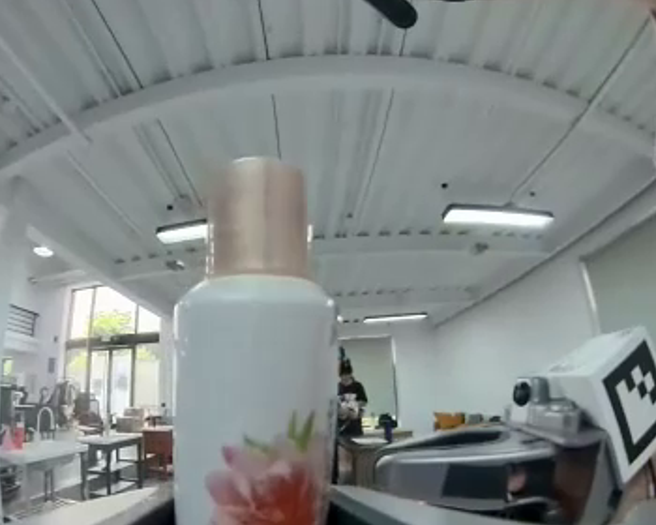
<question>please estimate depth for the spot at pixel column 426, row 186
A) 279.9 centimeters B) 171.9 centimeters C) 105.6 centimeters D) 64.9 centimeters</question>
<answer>A) 279.9 centimeters</answer>
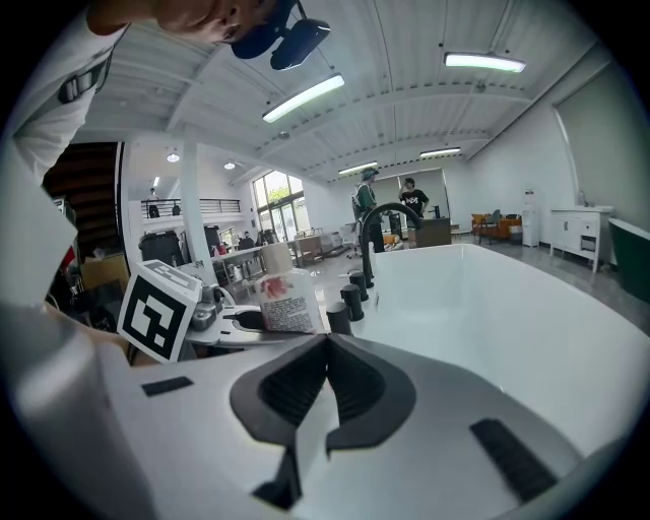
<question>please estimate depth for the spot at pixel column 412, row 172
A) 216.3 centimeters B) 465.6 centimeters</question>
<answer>B) 465.6 centimeters</answer>
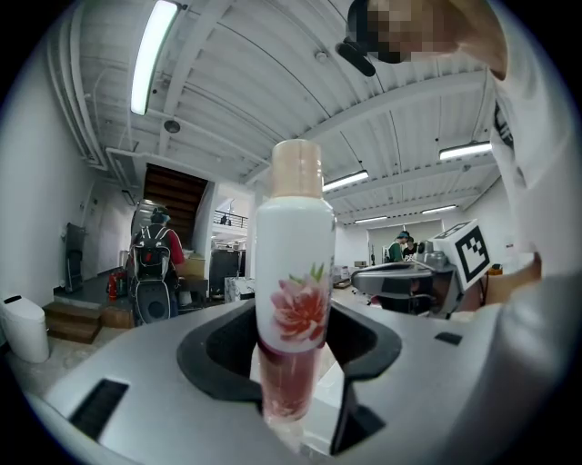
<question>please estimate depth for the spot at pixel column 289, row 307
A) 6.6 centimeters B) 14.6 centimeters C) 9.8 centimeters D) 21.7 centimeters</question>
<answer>A) 6.6 centimeters</answer>
